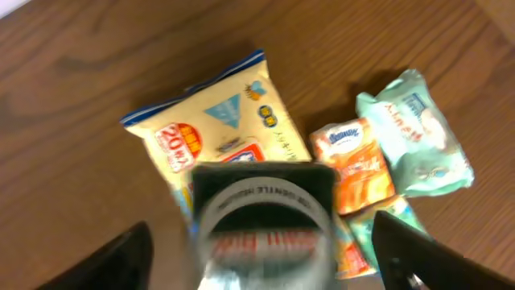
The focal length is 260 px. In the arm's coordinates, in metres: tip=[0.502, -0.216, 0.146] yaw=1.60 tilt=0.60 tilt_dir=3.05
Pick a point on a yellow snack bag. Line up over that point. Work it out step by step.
Yellow snack bag: pixel (213, 121)
Going straight down, the gripper lands at: (242, 208)
Error right in the image ≈ -0.025 m
Error up in the image ≈ 0.071 m
Image right, in the arm's axes = (cos(yaw), sin(yaw)) = (cos(1.60), sin(1.60)) = (-0.029, 1.000)
Image up, in the arm's axes = (-sin(yaw), cos(yaw)) = (-1.000, -0.029)
Move = error right × image right + error up × image up = -0.025 × (-0.029, 1.000) + 0.071 × (-1.000, -0.029) = (-0.070, -0.027) m
Target = tip + move = (0.502, -0.216) + (-0.070, -0.027) = (0.432, -0.243) m
Distance to move = √((-0.070)² + (-0.027)²) = 0.075 m
Lined up to begin with (within 0.02 m)? 0.075 ≥ 0.02, so no
